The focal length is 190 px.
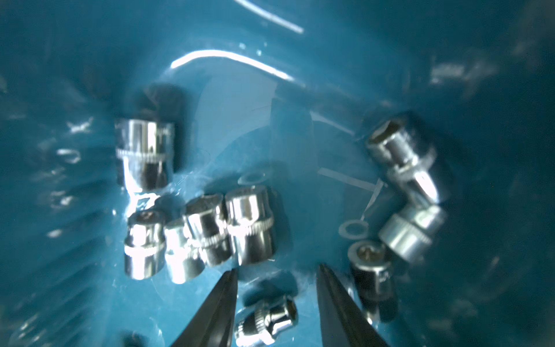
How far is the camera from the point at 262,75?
75mm

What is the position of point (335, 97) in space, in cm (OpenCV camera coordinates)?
(2.4, -2.7, 7.6)

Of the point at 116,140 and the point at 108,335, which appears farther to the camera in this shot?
the point at 108,335

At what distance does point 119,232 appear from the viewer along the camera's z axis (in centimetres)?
9.7

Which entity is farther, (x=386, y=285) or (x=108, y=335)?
(x=108, y=335)

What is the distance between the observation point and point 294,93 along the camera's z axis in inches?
3.00

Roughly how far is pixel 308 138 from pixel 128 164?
0.070m

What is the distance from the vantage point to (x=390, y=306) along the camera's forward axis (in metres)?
0.079

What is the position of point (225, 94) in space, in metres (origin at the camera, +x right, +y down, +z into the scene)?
(-0.019, -0.028, 0.078)

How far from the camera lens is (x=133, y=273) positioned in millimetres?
87

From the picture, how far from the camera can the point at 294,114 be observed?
7.9cm

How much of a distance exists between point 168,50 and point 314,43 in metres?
0.054

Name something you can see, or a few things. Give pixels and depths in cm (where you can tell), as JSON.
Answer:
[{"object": "larger socket", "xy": [143, 153], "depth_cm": 7.1}, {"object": "small chromed socket", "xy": [268, 318], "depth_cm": 8.9}, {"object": "storage box", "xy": [90, 60]}]

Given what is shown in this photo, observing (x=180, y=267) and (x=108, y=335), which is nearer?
(x=180, y=267)

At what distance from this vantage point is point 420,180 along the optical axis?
71mm

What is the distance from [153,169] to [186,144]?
0.053 ft

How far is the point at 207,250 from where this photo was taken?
8.1cm

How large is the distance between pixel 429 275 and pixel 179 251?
10.9 cm
